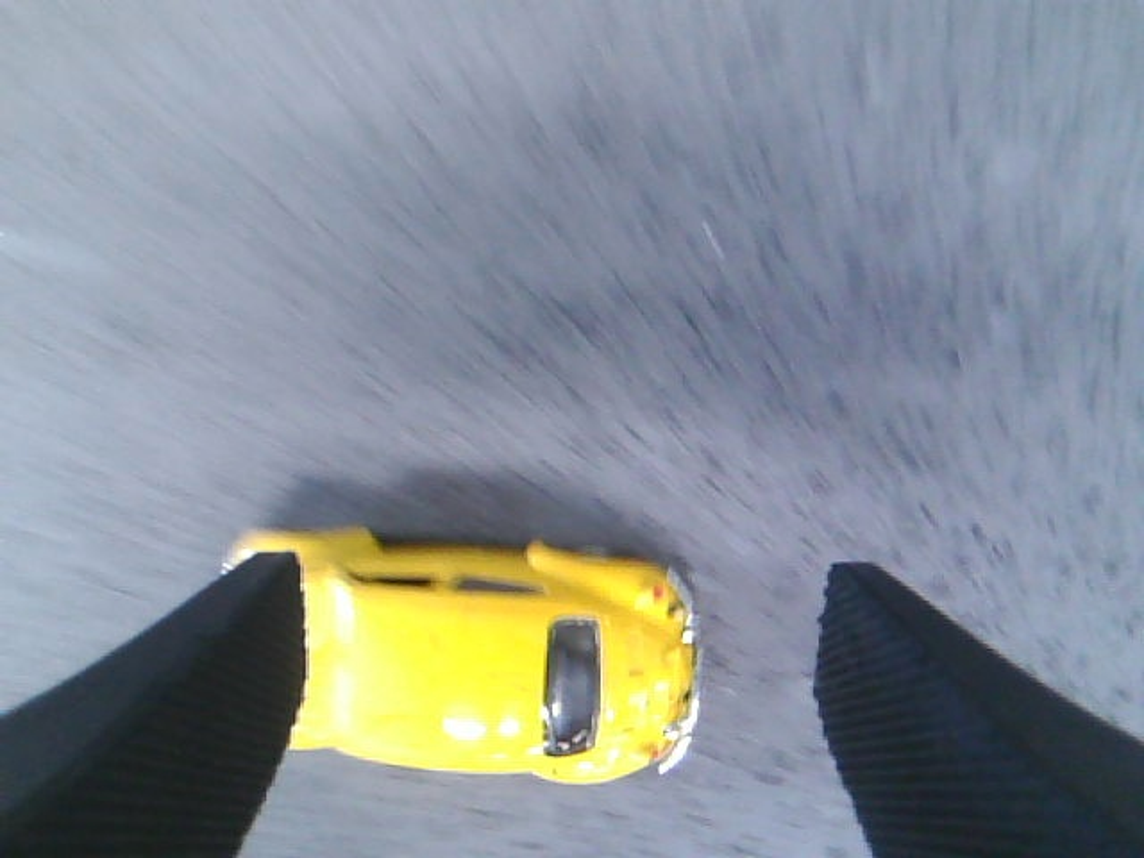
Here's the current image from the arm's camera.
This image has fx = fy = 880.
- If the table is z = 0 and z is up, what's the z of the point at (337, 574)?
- 3.2 centimeters
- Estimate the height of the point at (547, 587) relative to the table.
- 1.8 centimeters
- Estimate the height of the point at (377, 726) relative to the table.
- 3.9 centimeters
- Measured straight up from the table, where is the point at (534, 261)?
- 0.0 centimeters
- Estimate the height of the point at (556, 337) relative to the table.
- 0.0 centimeters
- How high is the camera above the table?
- 19.8 centimeters
